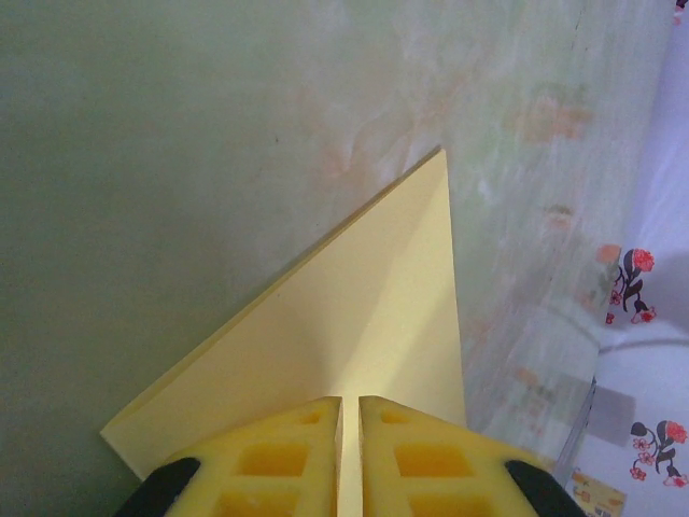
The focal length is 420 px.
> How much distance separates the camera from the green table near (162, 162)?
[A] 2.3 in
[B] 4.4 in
[A]
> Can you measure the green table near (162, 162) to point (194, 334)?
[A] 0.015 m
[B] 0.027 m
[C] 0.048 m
[B]
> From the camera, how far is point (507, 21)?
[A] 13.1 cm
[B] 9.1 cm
[A]
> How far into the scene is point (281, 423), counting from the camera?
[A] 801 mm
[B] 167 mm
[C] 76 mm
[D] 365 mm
[C]
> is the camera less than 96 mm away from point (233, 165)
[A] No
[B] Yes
[B]
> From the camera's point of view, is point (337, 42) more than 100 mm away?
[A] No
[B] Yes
[A]
